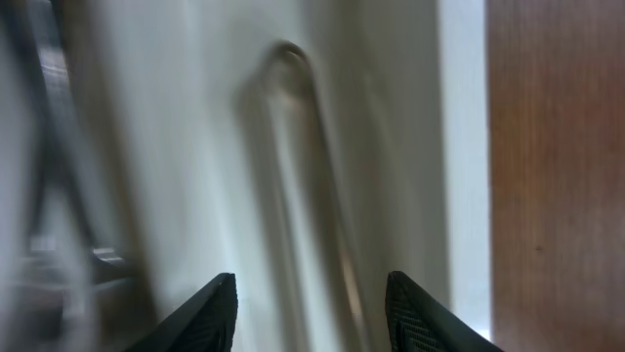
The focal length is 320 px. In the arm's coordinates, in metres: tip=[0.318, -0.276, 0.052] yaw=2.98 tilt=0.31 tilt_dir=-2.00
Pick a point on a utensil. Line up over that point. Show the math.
Utensil: pixel (304, 176)
Where the gripper would land: (300, 225)
Offset right in the image: about 0.001 m
Offset up in the image: about 0.024 m
Image right, in the arm's axes = (cos(yaw), sin(yaw)) = (cos(2.98), sin(2.98)) = (-0.987, 0.161)
Image up, in the arm's axes = (-sin(yaw), cos(yaw)) = (-0.161, -0.987)
Move = offset right * image right + offset up * image up = 0.001 * (-0.987, 0.161) + 0.024 * (-0.161, -0.987) = (-0.005, -0.024) m
Goal = tip + move = (0.318, -0.276) + (-0.005, -0.024) = (0.313, -0.300) m
Length of the move = sqrt((-0.005)^2 + (-0.024)^2) = 0.025 m
Lined up already (within 0.02 m)? 0.025 >= 0.02, so no
